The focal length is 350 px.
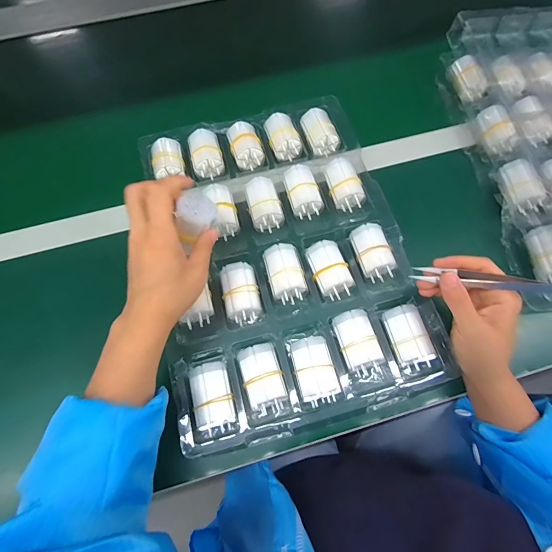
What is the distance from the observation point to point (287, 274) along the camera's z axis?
367 millimetres

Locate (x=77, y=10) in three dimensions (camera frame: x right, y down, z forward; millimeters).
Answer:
(-342, -458, 604)

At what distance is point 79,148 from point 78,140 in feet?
0.04

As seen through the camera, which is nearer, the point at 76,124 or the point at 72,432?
the point at 72,432

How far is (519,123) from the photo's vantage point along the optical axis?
1.461ft

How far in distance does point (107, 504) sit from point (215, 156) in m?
0.37

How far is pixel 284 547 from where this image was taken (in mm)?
218

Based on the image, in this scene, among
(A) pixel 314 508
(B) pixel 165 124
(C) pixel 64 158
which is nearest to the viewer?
(A) pixel 314 508

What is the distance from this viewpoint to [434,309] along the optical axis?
14.12 inches

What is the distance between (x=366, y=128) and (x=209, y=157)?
28.3 cm

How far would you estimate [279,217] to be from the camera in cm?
40.1

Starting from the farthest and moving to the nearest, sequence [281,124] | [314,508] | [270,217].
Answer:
[281,124] > [270,217] > [314,508]

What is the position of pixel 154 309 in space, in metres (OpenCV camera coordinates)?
(-0.101, 0.028, 0.291)

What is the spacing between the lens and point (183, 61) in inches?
22.25

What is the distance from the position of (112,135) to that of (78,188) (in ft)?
0.35

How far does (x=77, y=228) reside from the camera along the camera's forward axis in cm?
84.4

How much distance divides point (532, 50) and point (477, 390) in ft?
1.61

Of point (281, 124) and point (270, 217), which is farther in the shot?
point (281, 124)

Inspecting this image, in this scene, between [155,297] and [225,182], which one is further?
[225,182]

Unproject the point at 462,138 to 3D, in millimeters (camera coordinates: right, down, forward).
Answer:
(259, -190, 473)

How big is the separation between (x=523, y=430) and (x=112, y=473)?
1.114ft

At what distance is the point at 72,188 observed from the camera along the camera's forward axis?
507 millimetres

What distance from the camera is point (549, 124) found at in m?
0.43
